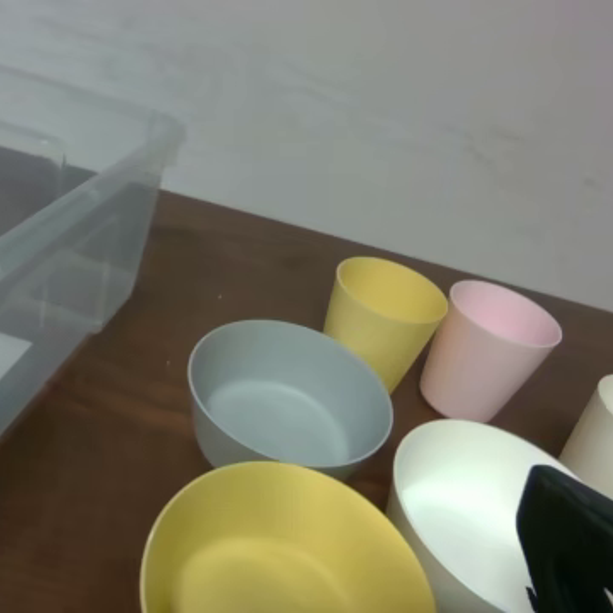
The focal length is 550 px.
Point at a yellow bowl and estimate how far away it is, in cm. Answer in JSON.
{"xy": [269, 542], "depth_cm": 27.0}
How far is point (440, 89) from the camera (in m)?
0.526
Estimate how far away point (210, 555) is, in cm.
26.0
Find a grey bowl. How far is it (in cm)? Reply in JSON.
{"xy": [292, 402], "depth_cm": 36.6}
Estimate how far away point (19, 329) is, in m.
0.257
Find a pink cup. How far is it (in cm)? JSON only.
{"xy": [503, 348], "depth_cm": 34.2}
